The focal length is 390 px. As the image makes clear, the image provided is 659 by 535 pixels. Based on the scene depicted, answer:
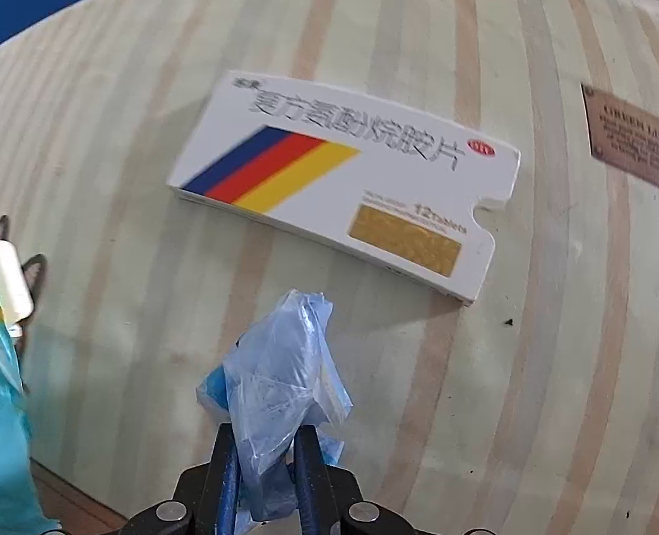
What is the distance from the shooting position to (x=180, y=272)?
0.546ft

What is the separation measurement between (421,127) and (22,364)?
249mm

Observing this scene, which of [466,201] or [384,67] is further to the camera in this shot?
[384,67]

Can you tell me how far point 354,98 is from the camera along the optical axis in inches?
6.38

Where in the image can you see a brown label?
(642, 142)

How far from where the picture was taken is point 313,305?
117 mm

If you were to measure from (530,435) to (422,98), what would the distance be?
0.151m

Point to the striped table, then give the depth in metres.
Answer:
(118, 174), 0.187 metres

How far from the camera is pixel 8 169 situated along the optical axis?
0.217 metres

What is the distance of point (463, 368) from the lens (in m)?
0.139

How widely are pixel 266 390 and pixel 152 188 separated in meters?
0.131

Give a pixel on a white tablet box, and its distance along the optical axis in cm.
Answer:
(345, 180), 15.2 cm

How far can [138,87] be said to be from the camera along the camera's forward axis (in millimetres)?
202

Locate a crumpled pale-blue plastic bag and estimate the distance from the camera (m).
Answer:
(282, 370), 0.103 m

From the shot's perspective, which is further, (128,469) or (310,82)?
(310,82)

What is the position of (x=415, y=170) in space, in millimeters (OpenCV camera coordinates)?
(35, -39, 149)

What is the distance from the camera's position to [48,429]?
0.527ft

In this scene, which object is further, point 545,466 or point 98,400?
point 98,400

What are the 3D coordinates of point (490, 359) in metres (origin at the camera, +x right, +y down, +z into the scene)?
(0.063, 0.033, 0.138)

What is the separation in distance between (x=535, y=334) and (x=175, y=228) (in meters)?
0.163

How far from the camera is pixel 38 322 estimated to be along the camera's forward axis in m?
0.177
